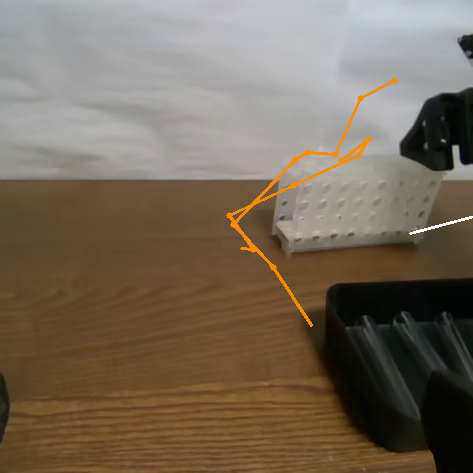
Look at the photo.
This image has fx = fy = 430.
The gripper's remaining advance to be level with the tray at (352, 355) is 17.1 centimetres.
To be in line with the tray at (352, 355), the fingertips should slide 9.7 centimetres to the right.
